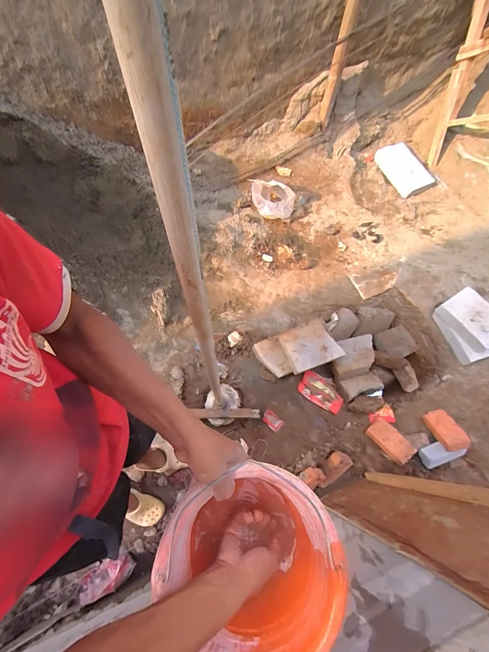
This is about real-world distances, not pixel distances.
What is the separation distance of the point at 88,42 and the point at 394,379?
79.35 inches

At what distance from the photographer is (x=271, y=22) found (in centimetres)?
143.6

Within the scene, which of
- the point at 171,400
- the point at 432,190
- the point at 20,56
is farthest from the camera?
the point at 432,190

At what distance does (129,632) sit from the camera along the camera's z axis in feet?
0.991

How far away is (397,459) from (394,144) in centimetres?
179.6

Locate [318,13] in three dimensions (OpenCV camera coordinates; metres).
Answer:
(0.361, -1.514, 1.408)

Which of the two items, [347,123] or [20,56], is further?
[347,123]

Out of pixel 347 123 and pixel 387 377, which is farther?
pixel 347 123

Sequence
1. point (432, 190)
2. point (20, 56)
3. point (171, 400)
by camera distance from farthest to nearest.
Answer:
point (432, 190), point (20, 56), point (171, 400)

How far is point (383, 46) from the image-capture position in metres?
1.499

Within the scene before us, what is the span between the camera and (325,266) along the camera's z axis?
5.450ft

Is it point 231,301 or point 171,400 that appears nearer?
point 171,400

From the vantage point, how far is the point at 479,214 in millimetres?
1734

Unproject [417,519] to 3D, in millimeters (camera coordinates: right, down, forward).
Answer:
(408, 457, 684)

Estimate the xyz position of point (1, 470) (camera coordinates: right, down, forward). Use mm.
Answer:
(-187, 111, 224)

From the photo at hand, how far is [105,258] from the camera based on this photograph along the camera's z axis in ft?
4.429

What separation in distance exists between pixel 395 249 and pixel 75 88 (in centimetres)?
177.1

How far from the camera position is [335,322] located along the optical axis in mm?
1520

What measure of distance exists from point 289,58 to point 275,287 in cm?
117.5

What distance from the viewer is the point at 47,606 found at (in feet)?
3.423

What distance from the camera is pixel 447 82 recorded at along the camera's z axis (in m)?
1.638

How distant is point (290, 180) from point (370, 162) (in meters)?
0.478

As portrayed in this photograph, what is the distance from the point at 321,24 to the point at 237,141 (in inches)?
25.59
